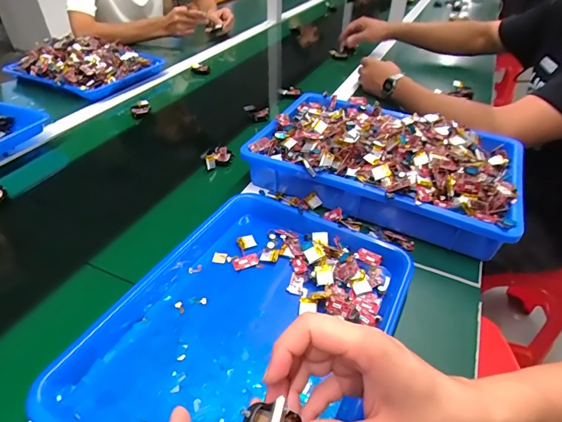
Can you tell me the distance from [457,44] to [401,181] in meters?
0.697

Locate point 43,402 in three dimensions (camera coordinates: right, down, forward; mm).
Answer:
(-189, 153, 290)

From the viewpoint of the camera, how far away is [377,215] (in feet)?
1.609

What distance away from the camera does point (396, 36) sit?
100.2 centimetres

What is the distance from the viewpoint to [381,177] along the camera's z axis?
468mm

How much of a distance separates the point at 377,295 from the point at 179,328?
21.4 centimetres

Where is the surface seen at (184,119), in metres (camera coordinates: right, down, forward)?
(-0.361, -0.341, 1.359)

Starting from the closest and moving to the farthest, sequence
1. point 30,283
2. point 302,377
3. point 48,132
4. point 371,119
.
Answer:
1. point 302,377
2. point 371,119
3. point 48,132
4. point 30,283

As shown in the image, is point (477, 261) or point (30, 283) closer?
point (477, 261)

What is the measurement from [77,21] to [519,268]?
51.33 inches

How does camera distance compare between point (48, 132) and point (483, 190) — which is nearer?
point (483, 190)

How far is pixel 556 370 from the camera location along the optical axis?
0.991 feet

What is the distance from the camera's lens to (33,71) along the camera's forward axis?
31.55 inches

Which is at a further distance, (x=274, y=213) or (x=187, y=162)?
(x=187, y=162)

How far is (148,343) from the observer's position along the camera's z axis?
357mm

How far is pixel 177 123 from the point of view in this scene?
1375 millimetres

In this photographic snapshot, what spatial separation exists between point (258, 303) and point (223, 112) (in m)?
1.063

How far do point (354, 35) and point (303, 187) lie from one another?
705 millimetres

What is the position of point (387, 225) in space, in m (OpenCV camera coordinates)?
(0.144, 0.019, 0.494)

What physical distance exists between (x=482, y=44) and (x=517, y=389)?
0.952m

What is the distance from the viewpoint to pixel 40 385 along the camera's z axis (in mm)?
299

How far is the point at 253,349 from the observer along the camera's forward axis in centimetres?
35.3

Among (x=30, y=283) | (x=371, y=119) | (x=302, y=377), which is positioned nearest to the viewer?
(x=302, y=377)
